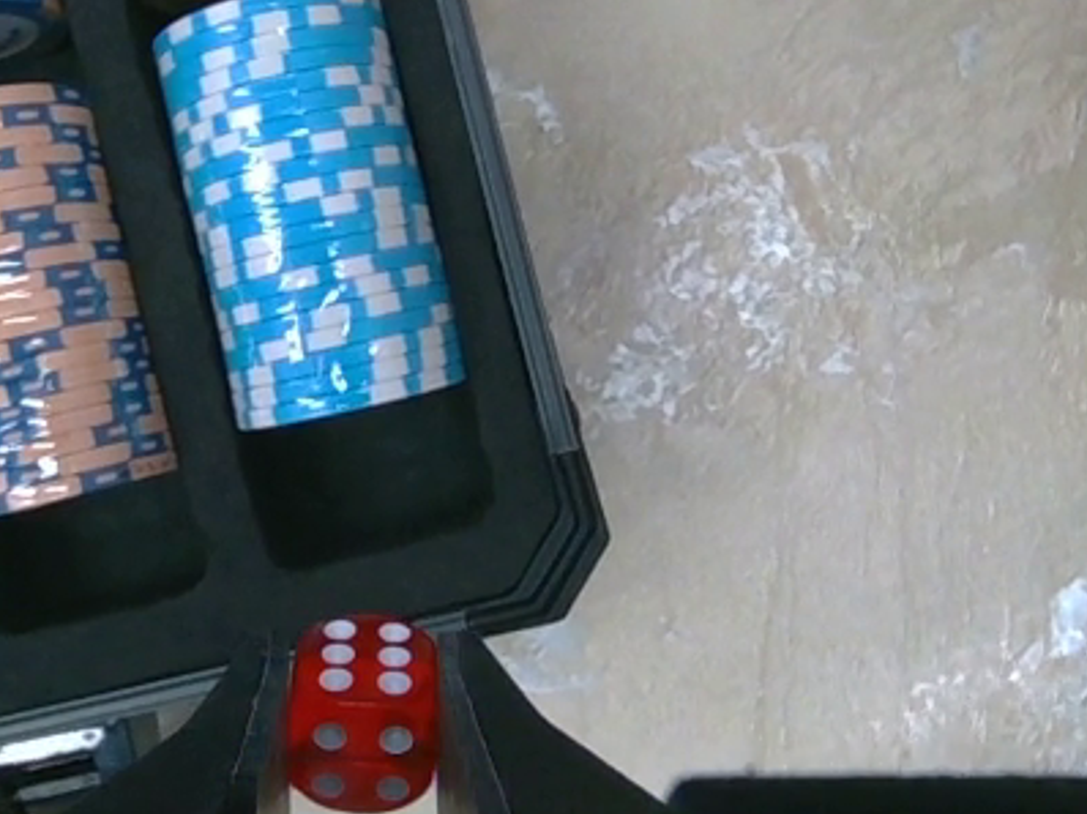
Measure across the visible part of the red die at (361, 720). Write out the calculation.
Real span ≈ 2.2 cm
Opposite edges: (361, 618), (361, 812)
Apparent span = 812 - 618 = 194 px
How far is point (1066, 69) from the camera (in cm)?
23.9
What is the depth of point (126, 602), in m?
0.21
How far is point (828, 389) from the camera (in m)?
0.24
